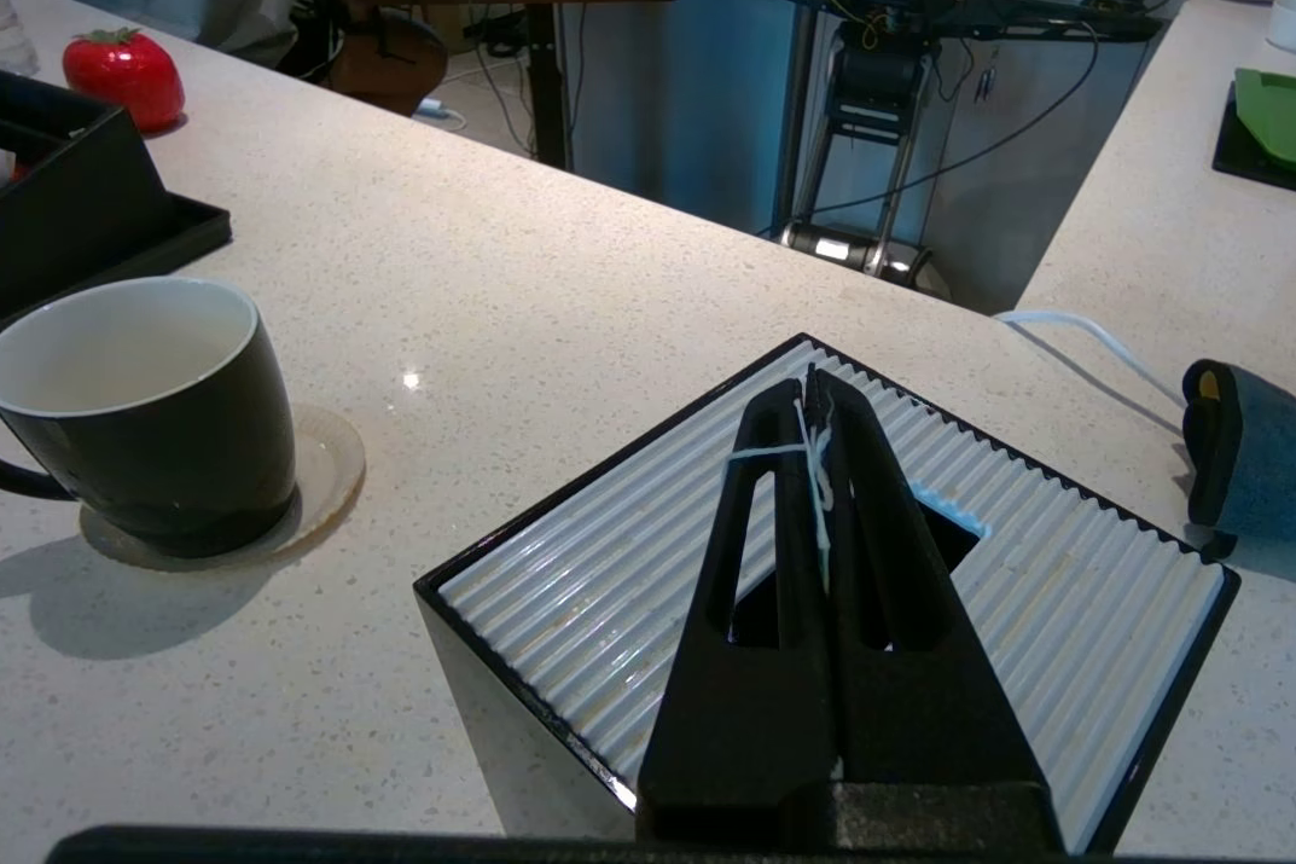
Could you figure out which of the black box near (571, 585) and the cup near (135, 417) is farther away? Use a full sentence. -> Of the pair the black box near (571, 585) and the cup near (135, 417), the one farther out is the cup.
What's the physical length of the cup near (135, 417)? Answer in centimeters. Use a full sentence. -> Taking its longest dimension, the cup near (135, 417) measures about 12 centimeters.
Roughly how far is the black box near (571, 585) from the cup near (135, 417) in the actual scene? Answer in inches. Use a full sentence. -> distance from the black box near (571, 585) to the cup near (135, 417) is roughly 8 inches
